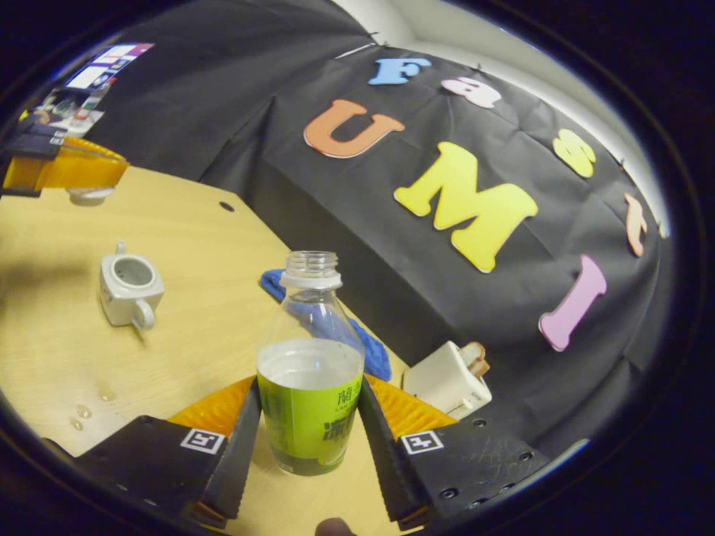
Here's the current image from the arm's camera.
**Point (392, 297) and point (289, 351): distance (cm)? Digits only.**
55.8

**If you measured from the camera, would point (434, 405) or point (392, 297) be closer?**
point (434, 405)

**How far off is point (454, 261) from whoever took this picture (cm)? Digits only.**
61.3

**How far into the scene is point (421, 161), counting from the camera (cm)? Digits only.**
66.9

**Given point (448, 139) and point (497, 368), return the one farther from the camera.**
point (448, 139)

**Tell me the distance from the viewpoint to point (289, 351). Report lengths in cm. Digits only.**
10.4

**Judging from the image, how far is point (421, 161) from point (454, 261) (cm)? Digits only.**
36.5

